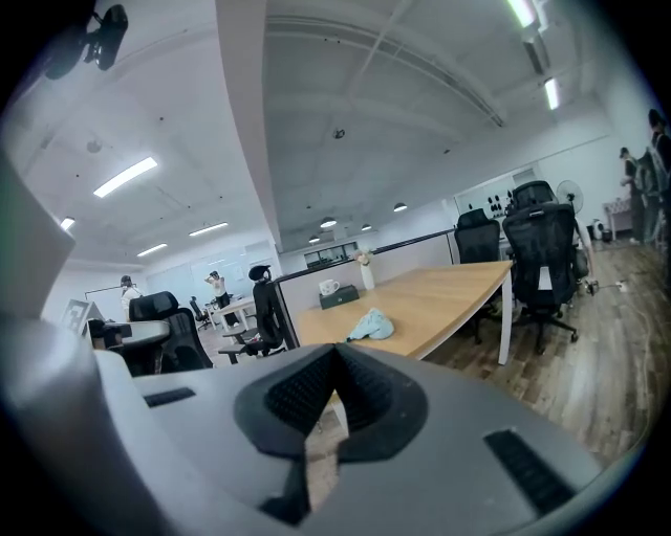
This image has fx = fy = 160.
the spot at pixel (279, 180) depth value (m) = 3.70
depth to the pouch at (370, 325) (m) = 0.49
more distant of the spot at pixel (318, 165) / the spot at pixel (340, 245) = spot at pixel (340, 245)
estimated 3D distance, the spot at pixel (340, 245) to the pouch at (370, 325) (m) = 7.04
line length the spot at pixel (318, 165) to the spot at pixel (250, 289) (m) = 4.35
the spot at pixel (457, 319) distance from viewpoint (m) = 0.42
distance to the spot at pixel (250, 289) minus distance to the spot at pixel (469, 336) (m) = 3.75
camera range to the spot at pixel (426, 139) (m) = 2.96
